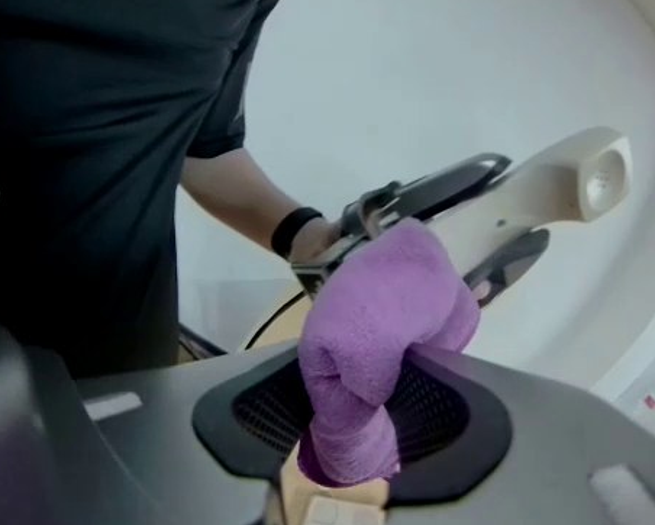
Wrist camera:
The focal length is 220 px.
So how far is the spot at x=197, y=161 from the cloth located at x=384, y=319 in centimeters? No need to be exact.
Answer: approximately 31cm
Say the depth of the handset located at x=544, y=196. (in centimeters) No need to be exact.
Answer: approximately 9cm
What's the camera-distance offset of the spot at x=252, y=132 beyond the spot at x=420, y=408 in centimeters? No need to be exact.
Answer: approximately 53cm
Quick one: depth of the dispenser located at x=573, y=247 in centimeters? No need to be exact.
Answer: I'd need a view that shows the dispenser, and this one doesn't.
